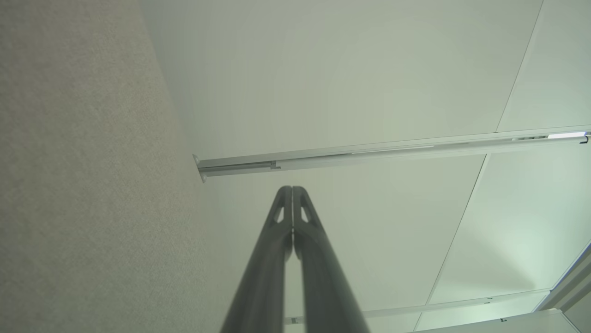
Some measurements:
**Question:** Compute the depth of the surface at x=251, y=11 in camera coordinates.
**Answer:** I'd estimate 519 millimetres.

**Question:** What's the camera depth reading for the surface at x=304, y=124?
**Answer:** Depth: 693 millimetres.

**Question:** Kindly provide the distance between the surface at x=550, y=236 and the surface at x=298, y=162.
**Answer:** Estimated: 1288 millimetres.

**Question:** How far into the scene is the surface at x=449, y=258, counting from the camera?
**Answer:** Its depth is about 1046 millimetres.

**Question:** How far away from the viewer does the surface at x=302, y=147 sit?
**Answer:** Somewhere near 738 millimetres.

